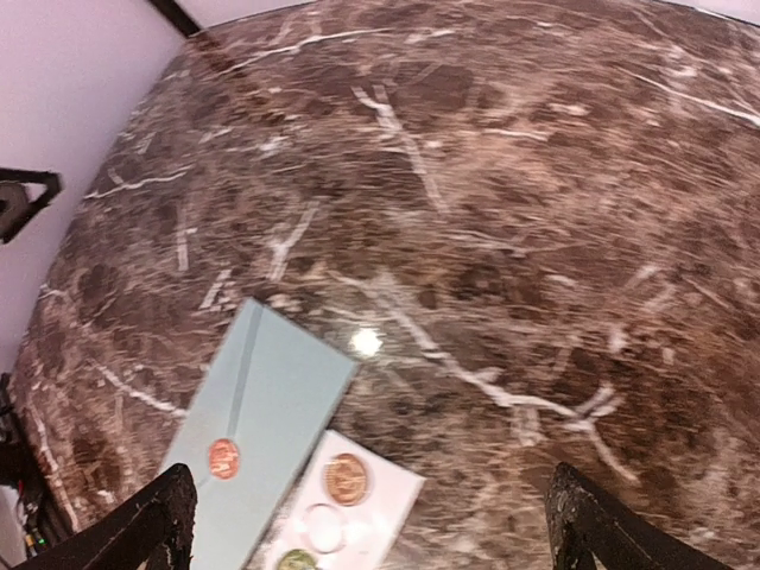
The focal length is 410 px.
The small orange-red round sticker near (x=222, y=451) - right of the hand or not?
no
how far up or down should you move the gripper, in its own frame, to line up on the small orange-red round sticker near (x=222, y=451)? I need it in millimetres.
down by 132 millimetres
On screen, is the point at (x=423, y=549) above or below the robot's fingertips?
below
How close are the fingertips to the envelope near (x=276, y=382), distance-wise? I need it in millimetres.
182 millimetres
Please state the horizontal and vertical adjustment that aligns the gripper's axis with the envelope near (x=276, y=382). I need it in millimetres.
left by 64 millimetres and down by 86 millimetres
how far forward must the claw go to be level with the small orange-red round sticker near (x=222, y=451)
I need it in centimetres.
12.2 centimetres
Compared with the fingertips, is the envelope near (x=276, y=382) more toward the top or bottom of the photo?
top
